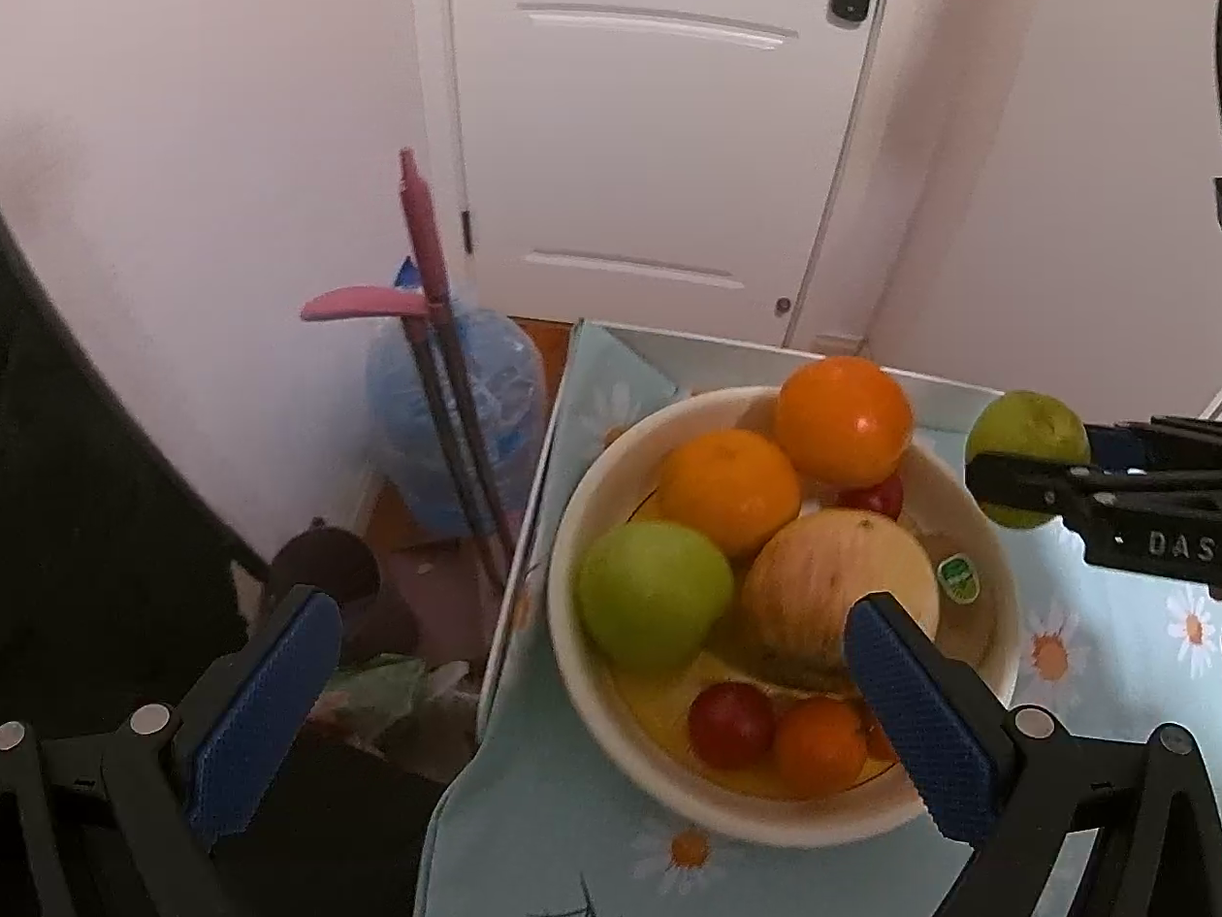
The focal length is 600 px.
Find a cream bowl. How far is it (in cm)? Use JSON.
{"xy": [592, 508], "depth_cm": 23.3}
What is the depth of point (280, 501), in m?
0.788
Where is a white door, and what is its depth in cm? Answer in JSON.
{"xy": [650, 72], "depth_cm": 93.5}
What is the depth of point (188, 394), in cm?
56.0
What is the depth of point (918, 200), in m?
1.019
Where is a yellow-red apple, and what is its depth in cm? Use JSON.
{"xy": [834, 586], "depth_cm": 16.7}
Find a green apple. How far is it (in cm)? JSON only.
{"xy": [655, 596], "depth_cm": 18.7}
